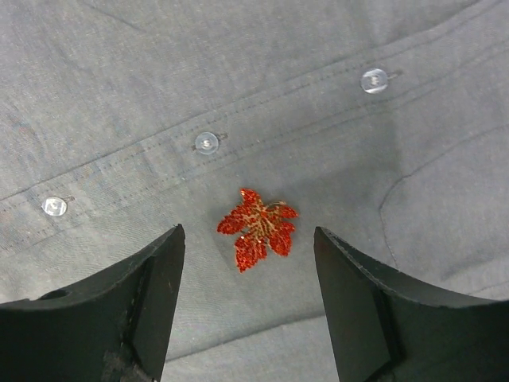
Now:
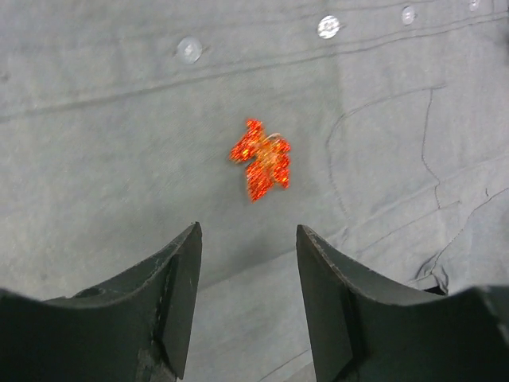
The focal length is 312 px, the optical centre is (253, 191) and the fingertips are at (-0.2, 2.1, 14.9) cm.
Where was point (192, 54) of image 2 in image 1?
[211, 145]
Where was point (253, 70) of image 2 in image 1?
[279, 146]
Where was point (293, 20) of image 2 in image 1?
[326, 81]
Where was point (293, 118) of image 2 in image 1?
[336, 188]
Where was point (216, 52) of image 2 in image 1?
[235, 138]
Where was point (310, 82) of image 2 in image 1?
[355, 144]
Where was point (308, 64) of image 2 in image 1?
[351, 124]
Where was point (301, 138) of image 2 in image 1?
[346, 207]
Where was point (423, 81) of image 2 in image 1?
out of view
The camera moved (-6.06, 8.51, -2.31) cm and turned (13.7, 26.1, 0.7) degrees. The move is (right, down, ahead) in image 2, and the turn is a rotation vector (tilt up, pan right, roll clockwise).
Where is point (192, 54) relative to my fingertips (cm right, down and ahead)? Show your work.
Match in image 1: (211, 145)
Lens distortion: small
With the camera's turn undone = (211, 145) rotated by (-13.7, -26.1, -0.7) degrees = (44, 221)
Disparity in y = 221 − 54 = 167 px
Pixels from centre = 221 − 191 = 30 px
Depth = (focal length × move down − pixels from centre × move ahead) ÷ disparity = (312 × 8.51 − 30 × (-2.31)) ÷ 167 = (2655.12 − (-69.3)) ÷ 167 = 2724.42 ÷ 167 = 16.3 cm
Right of the camera = (x − centre x) × depth ÷ focal length = (192 − 253) × 16.3 ÷ 312 = -3.2 cm
Down from the camera = (y − centre y) × depth ÷ focal length = (54 − 191) × 16.3 ÷ 312 = -7.2 cm
Offset = (right, down, depth) − fingertips = (-3.2, -7.2, 16.3) − (-0.2, 2.1, 14.9) = (-3.0, -9.3, 1.4) cm
Between the fingers? no
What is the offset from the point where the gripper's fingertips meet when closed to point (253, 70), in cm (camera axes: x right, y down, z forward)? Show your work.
Match in image 1: (279, 146)
Lens distortion: small
With the camera's turn undone = (279, 146) rotated by (-13.7, -26.1, -0.7) degrees = (131, 222)
Disparity in y = 222 − 70 = 152 px
Pixels from centre = 222 − 191 = 31 px
Depth = (focal length × move down − pixels from centre × move ahead) ÷ disparity = (312 × 8.51 − 31 × (-2.31)) ÷ 152 = (2655.12 − (-71.61)) ÷ 152 = 2726.73 ÷ 152 = 17.9 cm
Right of the camera = (x − centre x) × depth ÷ focal length = (253 − 253) × 17.9 ÷ 312 = 0.0 cm
Down from the camera = (y − centre y) × depth ÷ focal length = (70 − 191) × 17.9 ÷ 312 = -6.9 cm
Offset = (right, down, depth) − fingertips = (0.0, -6.9, 17.9) − (-0.2, 2.1, 14.9) = (0.2, -9.0, 3.0) cm
Between the fingers? no
